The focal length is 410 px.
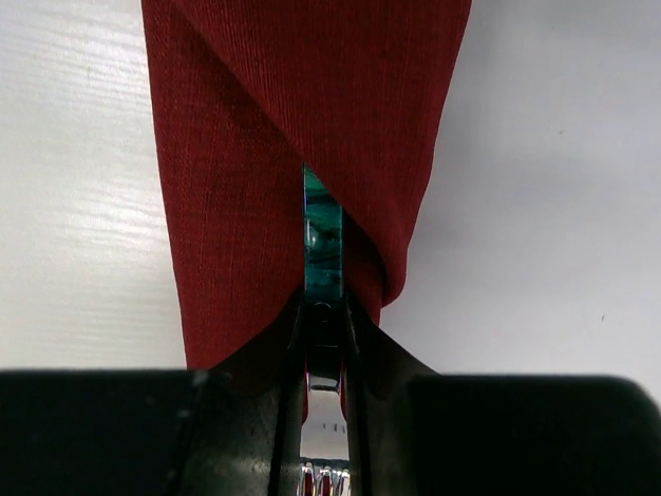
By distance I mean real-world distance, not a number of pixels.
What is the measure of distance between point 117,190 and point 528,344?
0.635 ft

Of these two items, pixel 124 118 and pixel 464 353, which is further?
pixel 464 353

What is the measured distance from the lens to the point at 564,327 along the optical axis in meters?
0.198

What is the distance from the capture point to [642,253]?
7.23 inches

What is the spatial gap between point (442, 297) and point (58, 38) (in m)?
0.169

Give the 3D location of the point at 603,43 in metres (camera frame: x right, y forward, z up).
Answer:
(0.095, 0.142, 0.071)

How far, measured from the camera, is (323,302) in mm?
134

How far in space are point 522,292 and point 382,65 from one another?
12.1 cm

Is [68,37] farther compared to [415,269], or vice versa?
[415,269]

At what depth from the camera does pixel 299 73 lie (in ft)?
0.376

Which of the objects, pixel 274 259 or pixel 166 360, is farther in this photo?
pixel 166 360

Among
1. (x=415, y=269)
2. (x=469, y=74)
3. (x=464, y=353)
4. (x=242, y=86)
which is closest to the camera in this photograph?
(x=242, y=86)

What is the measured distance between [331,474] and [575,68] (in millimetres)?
172

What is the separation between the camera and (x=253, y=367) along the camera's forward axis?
0.079m

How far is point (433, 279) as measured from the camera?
0.178m

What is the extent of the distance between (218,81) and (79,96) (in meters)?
0.050

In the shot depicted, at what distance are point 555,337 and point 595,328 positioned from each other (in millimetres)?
20

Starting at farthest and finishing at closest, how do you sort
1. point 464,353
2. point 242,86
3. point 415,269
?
point 464,353, point 415,269, point 242,86

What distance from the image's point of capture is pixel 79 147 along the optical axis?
141mm

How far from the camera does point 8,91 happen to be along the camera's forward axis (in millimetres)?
131

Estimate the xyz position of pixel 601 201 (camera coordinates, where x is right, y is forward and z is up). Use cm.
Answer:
(11.2, 17.0, 1.9)

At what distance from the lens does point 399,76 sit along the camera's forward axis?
12.7 cm

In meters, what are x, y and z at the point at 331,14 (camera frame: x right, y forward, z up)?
(0.000, 0.112, 0.064)
